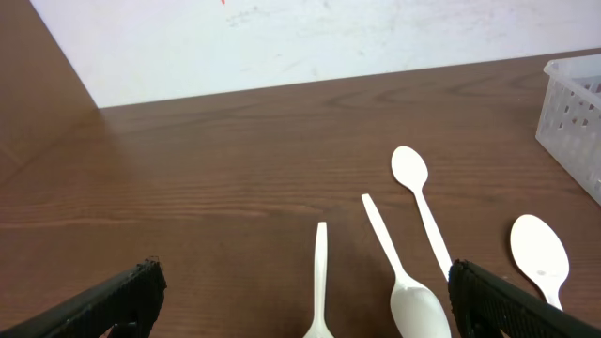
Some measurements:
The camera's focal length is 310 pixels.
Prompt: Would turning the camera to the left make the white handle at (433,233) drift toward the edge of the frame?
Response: yes

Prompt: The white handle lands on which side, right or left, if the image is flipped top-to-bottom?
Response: right

